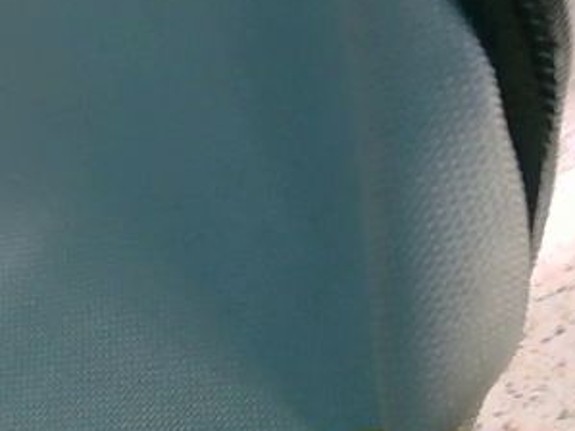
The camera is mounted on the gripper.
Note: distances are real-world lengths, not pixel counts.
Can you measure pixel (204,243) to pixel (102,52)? Roughly 5 cm.
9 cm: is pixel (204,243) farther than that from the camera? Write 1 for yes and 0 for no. 1
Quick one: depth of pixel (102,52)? Roughly 18 cm.
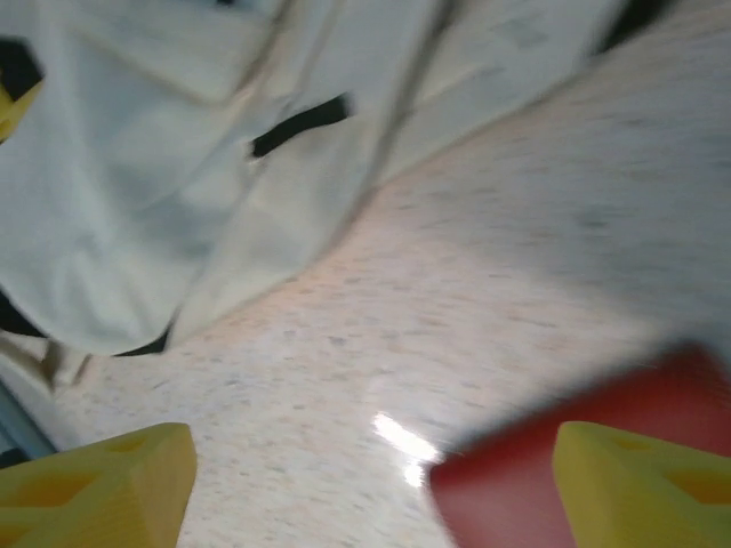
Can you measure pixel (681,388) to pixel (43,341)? Roughly 39 cm.
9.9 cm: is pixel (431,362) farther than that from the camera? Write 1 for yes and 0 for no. 1
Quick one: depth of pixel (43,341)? Roughly 33 cm.
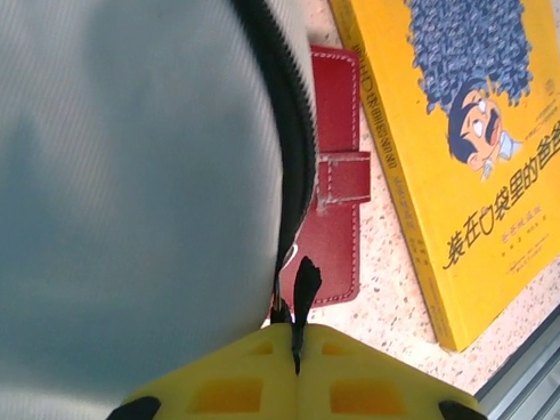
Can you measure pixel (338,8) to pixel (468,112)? Roughly 9 cm.
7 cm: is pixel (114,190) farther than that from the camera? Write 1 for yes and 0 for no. 1
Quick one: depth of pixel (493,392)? Roughly 29 cm.
